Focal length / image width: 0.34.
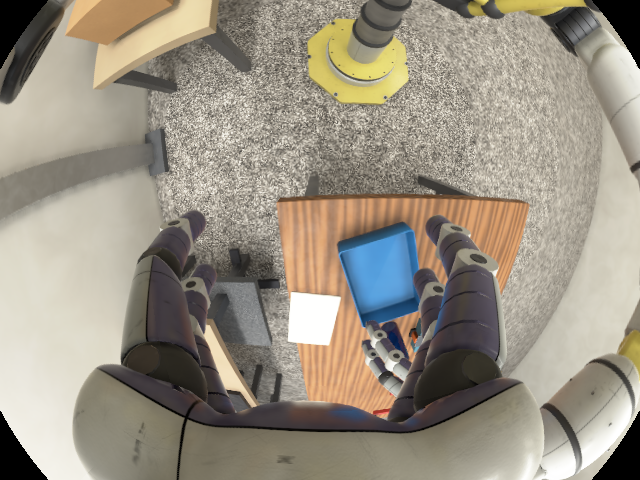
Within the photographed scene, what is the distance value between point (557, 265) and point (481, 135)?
2197 mm

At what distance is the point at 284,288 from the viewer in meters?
1.54

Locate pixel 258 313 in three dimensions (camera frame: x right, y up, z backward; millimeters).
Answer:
(-324, -387, -1076)

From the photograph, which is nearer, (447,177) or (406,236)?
(406,236)

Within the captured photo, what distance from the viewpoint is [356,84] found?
930 millimetres

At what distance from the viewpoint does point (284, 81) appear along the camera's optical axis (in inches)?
38.80

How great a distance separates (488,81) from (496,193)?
835 millimetres

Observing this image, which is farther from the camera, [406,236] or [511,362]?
[511,362]

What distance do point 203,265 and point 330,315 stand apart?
488mm

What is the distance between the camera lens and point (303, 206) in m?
0.49

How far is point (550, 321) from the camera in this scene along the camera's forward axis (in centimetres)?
199.9

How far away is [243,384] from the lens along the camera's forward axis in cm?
99.3

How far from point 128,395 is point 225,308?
1.10 metres

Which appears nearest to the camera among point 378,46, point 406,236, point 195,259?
point 406,236

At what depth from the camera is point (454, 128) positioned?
1.07 m

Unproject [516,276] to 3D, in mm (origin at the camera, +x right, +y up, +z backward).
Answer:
(2000, -372, -1566)

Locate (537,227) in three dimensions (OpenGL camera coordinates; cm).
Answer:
(207.8, 11.9, -134.5)

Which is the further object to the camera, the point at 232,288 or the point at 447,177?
the point at 447,177

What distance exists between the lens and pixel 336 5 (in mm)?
756

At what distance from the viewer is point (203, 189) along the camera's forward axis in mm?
1236

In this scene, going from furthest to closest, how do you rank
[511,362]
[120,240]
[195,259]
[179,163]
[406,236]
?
[511,362] → [195,259] → [179,163] → [120,240] → [406,236]

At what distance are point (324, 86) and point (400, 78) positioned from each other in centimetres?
43.6

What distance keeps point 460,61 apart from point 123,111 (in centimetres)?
213.0
